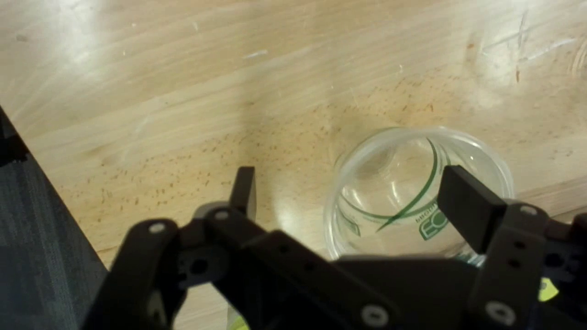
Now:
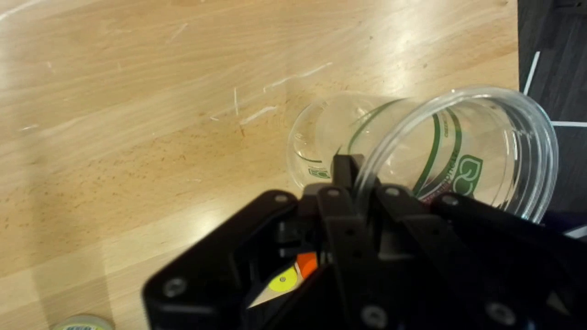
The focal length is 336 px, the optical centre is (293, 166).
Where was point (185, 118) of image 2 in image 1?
[447, 51]
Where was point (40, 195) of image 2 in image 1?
[251, 146]
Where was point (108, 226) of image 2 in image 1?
[319, 192]
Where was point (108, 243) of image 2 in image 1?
[315, 213]
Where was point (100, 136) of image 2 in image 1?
[336, 71]
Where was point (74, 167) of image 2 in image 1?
[297, 111]
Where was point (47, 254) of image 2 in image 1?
hidden
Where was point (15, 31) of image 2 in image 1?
out of view
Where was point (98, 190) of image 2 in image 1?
[318, 145]
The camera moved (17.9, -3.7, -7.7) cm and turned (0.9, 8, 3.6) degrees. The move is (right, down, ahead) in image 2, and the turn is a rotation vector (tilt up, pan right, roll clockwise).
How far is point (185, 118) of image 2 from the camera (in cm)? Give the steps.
Match in image 1: (447, 51)
Lens distortion: small
Without the rotation = (447, 51) rotated by (-0.9, -8, -3.6) degrees = (386, 55)
Shift in x = 386 - 185 = 201 px
Pixels from centre = 386 - 293 = 93 px
Depth = (focal length * move right - pixels from centre * move ahead) / shift = (336 * 17.9 - 93 * (-7.7)) / 201 = (6014.4 - (-716.1)) / 201 = 6730.5 / 201 = 33.5 cm
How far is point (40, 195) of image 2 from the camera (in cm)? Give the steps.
Match in image 1: (251, 146)
Lens distortion: small
Without the rotation = (251, 146) rotated by (-0.9, -8, -3.6) degrees = (201, 155)
Shift in x = 201 - 40 = 161 px
Pixels from centre = 201 - 293 = -92 px
Depth = (focal length * move right - pixels from centre * move ahead) / shift = (336 * 17.9 - (-92) * (-7.7)) / 161 = (6014.4 - 708.4) / 161 = 5306 / 161 = 33.0 cm
